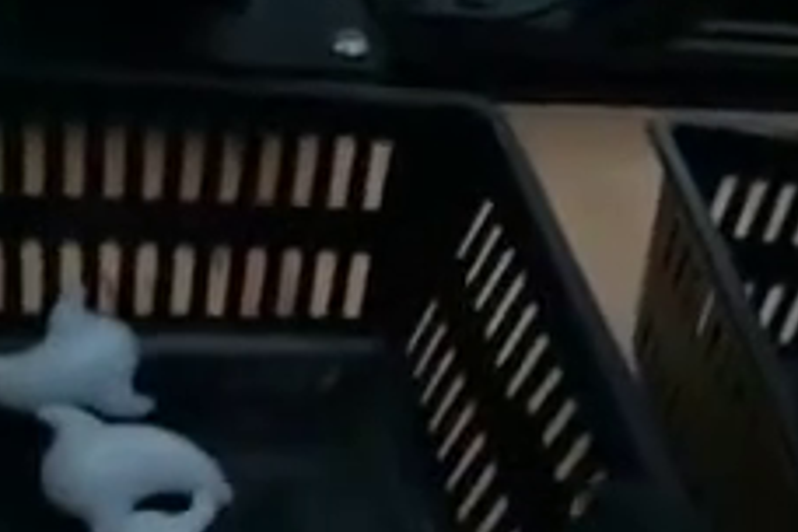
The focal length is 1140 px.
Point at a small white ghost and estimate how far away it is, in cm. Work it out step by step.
Location: (113, 467)
Endpoints: (43, 469), (222, 469)
Apparent size = 222 - 43 = 179 px
Actual size ≈ 2.9 cm
Distance from the camera = focal length * actual size / apparent size = 1140 * 2.9 / 179 = 18.5 cm
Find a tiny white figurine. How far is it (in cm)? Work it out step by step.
Location: (75, 365)
Endpoints: (4, 407), (136, 334)
Apparent size = sqrt((136 - 4)^2 + (407 - 334)^2) = 151 px
Actual size ≈ 2.6 cm
Distance from the camera = focal length * actual size / apparent size = 1140 * 2.6 / 151 = 19.6 cm
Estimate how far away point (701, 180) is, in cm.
22.8
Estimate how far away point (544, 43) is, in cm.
30.5
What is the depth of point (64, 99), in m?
0.191
